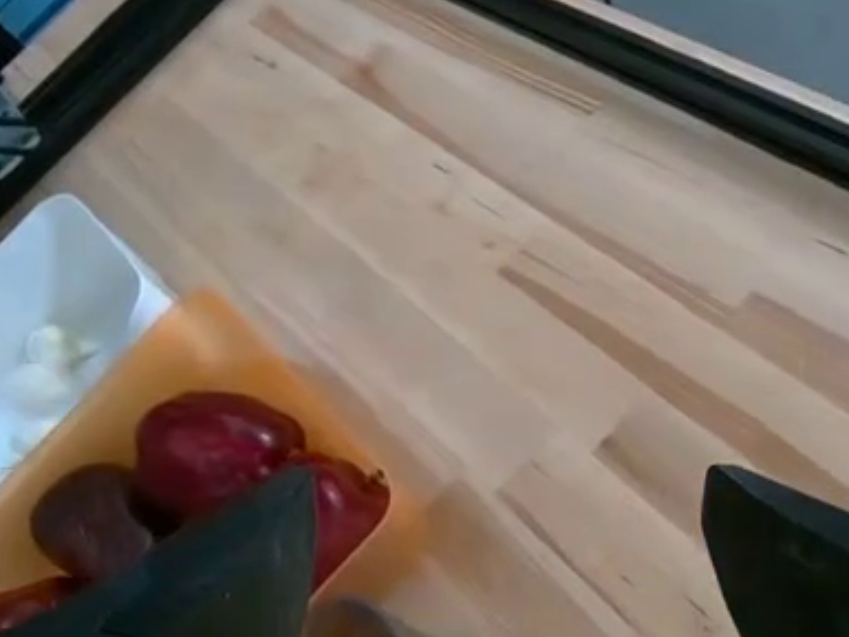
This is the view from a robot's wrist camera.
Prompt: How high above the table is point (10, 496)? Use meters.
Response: It's 0.062 m up.

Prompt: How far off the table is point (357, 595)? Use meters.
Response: Its height is 0.049 m.

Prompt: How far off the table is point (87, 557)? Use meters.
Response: Its height is 0.053 m.

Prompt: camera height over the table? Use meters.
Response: It's 0.333 m up.

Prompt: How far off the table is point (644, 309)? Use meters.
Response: Its height is 0.000 m.

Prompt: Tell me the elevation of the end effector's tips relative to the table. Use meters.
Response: I'd estimate 0.229 m.

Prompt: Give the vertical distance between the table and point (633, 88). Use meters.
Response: It's 0.000 m up.

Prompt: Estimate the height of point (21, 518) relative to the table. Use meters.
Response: Its height is 0.050 m.

